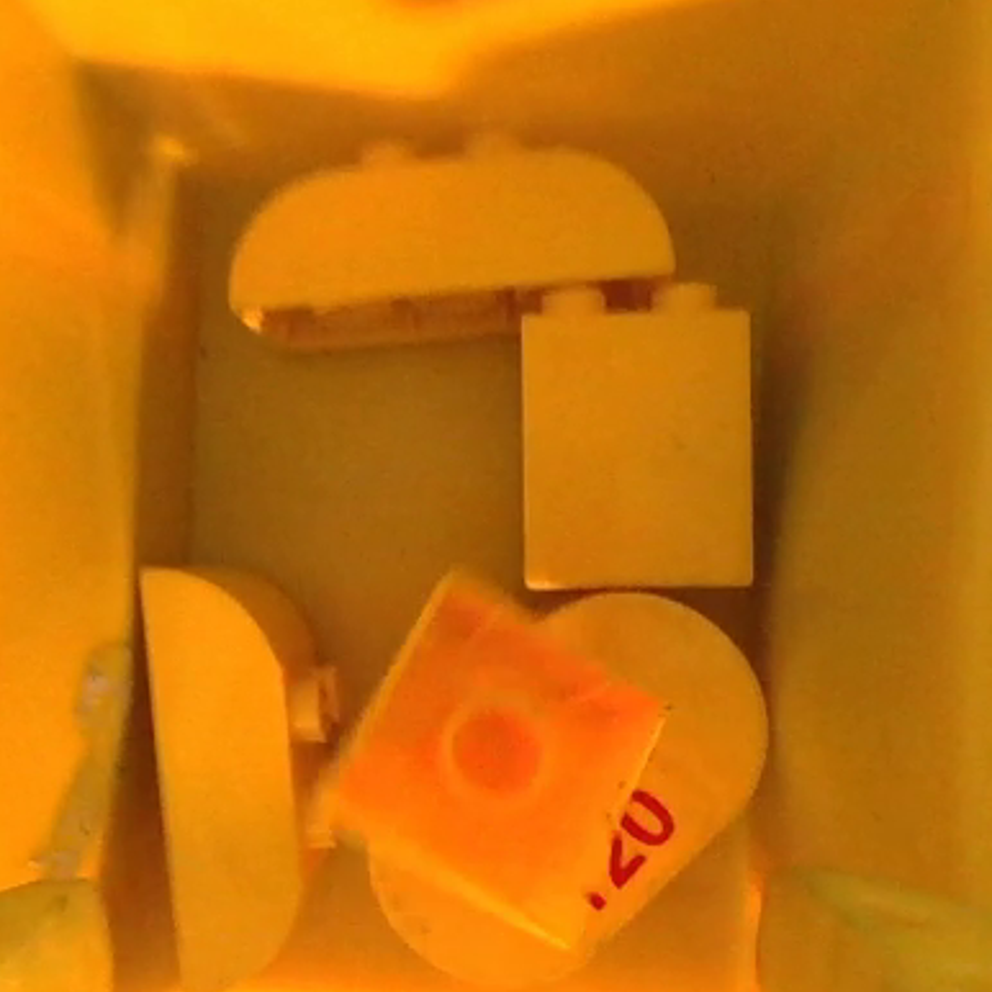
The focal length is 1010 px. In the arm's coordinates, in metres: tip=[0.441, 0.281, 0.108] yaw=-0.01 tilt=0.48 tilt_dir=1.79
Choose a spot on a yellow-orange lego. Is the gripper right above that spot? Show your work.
Yellow-orange lego: pixel (499, 749)
Spot straight below the gripper: (470, 816)
Offset right in the image ≈ 0.005 m
Offset up in the image ≈ 0.009 m
Image right, in the arm's axes = (cos(yaw), sin(yaw)) = (cos(-0.01), sin(-0.01)) = (1.000, -0.010)
Image up, in the arm's axes = (-sin(yaw), cos(yaw)) = (0.010, 1.000)
Move = offset right * image right + offset up * image up = 0.005 * (1.000, -0.010) + 0.009 * (0.010, 1.000) = (0.005, 0.009) m
Target = tip + move = (0.441, 0.281) + (0.005, 0.009) = (0.446, 0.290) m
Length of the move = sqrt(0.005^2 + 0.009^2) = 0.010 m
Lined up (within 0.02 m)? 0.010 < 0.02, so yes
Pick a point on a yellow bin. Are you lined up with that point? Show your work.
Yellow bin: pixel (841, 106)
Spot straight below the gripper: (470, 816)
Offset right in the image ≈ 0.047 m
Offset up in the image ≈ 0.086 m
Image right, in the arm's axes = (cos(yaw), sin(yaw)) = (cos(-0.01), sin(-0.01)) = (1.000, -0.010)
Image up, in the arm's axes = (-sin(yaw), cos(yaw)) = (0.010, 1.000)
Move = offset right * image right + offset up * image up = 0.047 * (1.000, -0.010) + 0.086 * (0.010, 1.000) = (0.048, 0.086) m
Target = tip + move = (0.441, 0.281) + (0.048, 0.086) = (0.489, 0.367) m
Length of the move = sqrt(0.048^2 + 0.086^2) = 0.098 m
Lined up (within 0.02 m)? 0.098 >= 0.02, so no
